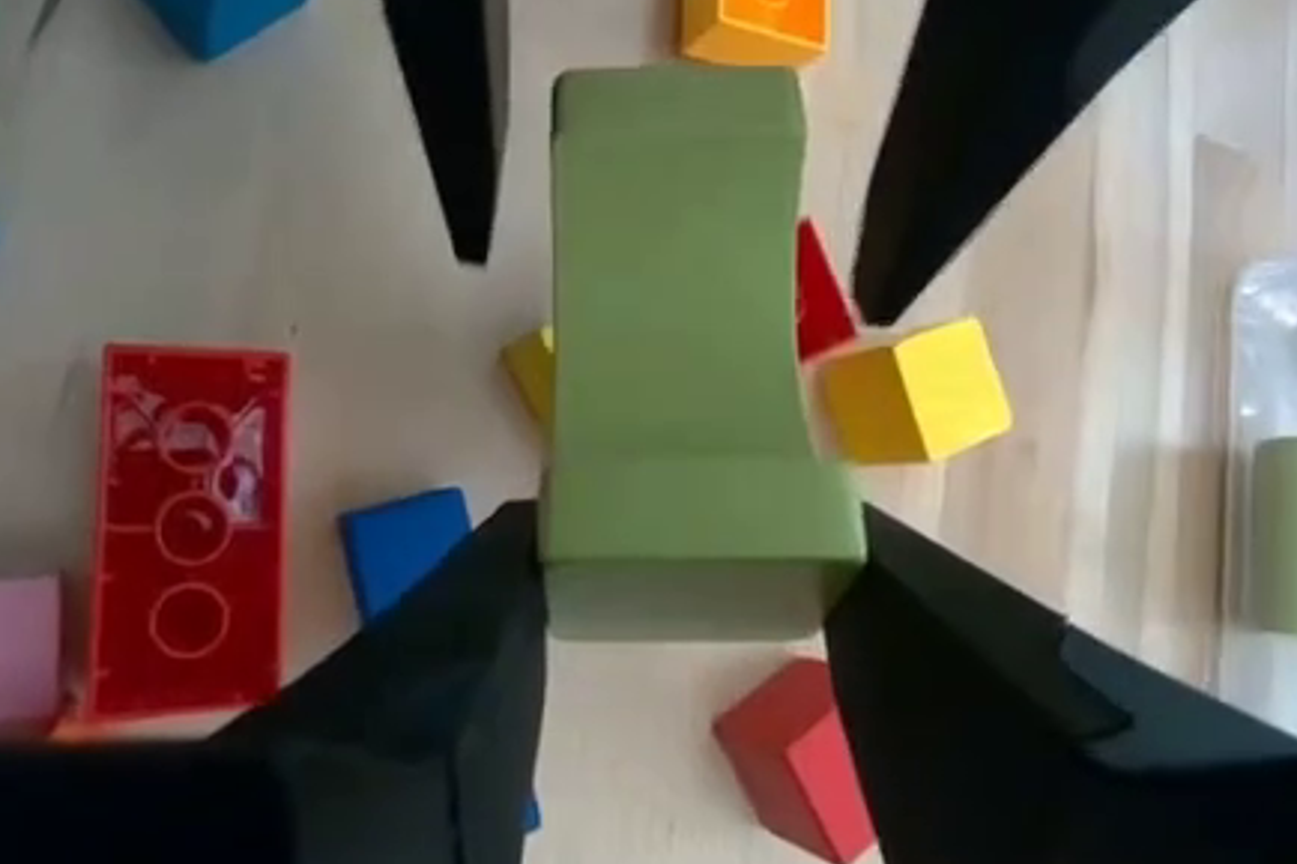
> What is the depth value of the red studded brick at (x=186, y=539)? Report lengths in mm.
172 mm
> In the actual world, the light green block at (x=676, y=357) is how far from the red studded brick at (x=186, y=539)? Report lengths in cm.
11.3 cm
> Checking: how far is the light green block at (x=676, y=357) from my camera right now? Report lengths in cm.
10.0 cm
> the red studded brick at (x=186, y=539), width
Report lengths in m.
0.031 m
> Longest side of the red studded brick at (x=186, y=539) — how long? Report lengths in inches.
2.5 in
